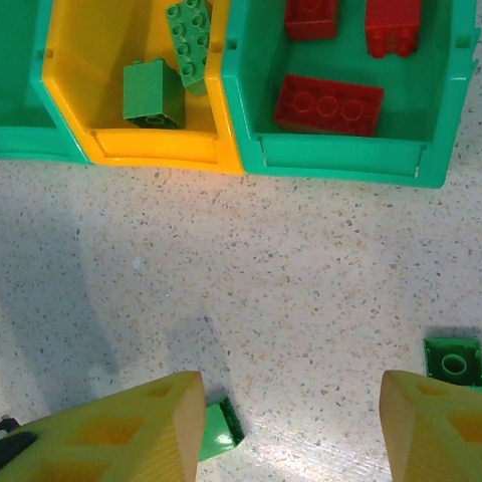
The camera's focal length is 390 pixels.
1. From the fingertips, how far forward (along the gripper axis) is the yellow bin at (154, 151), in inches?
7.7 inches
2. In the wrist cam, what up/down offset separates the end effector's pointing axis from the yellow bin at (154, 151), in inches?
up: 0.5 inches
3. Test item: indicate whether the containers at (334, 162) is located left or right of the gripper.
right
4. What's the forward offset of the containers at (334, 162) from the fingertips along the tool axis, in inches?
6.2 inches
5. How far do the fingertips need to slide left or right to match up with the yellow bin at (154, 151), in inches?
left: 3.6 inches
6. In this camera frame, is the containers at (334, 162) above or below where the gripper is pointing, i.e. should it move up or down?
up
